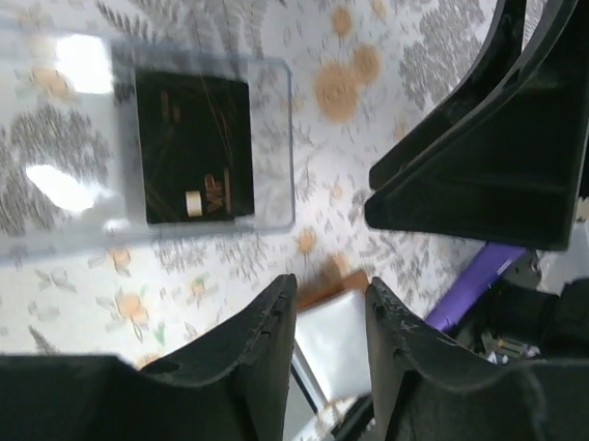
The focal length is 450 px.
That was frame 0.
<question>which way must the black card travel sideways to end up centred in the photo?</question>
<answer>right</answer>
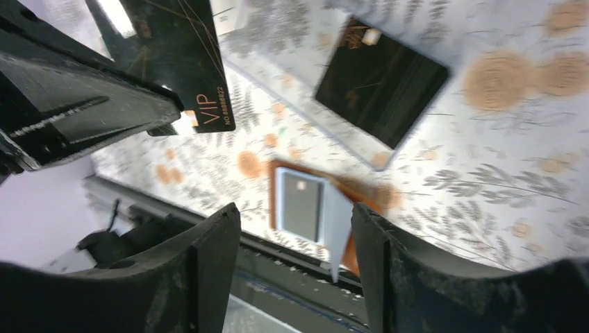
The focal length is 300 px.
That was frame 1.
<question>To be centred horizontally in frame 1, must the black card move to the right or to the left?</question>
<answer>left</answer>
